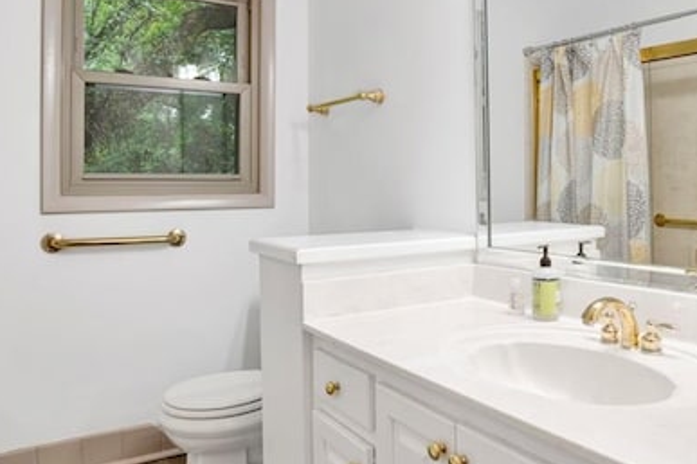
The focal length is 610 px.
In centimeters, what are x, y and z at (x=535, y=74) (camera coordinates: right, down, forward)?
(52, -44, 163)

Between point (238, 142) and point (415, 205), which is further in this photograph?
point (238, 142)

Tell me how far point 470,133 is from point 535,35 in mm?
350

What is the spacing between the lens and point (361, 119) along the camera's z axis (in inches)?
93.1

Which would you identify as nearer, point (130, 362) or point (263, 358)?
point (263, 358)

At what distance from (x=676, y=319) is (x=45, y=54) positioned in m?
2.24

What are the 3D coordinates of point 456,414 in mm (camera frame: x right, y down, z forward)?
(185, 308, 1053)

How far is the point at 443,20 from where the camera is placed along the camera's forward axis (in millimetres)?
1893

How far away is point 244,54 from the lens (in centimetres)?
273

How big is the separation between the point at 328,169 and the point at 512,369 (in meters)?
1.48

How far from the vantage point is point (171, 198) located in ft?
8.34

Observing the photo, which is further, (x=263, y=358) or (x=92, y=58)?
(x=92, y=58)

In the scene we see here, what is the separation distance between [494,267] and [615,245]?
1.23 ft

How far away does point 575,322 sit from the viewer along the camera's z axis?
4.79 feet

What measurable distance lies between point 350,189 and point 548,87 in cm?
103

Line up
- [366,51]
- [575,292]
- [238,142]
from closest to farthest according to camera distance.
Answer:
[575,292] < [366,51] < [238,142]

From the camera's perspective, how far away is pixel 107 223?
2.45m

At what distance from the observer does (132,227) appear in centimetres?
248

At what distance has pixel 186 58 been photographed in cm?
262

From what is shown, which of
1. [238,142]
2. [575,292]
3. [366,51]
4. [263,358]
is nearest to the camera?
[575,292]

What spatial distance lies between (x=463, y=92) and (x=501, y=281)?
59 cm

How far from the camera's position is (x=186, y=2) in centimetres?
261

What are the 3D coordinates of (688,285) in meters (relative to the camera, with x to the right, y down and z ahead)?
(0.73, 0.11, 1.27)
